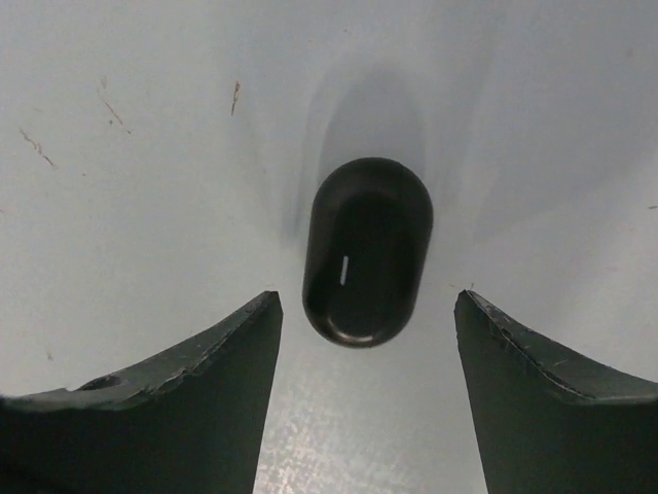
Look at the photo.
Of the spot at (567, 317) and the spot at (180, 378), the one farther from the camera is the spot at (567, 317).
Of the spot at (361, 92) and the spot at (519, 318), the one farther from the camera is the spot at (519, 318).
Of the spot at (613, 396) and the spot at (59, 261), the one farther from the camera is the spot at (59, 261).
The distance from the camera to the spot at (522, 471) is 8.4 centimetres.
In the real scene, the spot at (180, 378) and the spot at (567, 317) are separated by 15.3 centimetres, point to point.
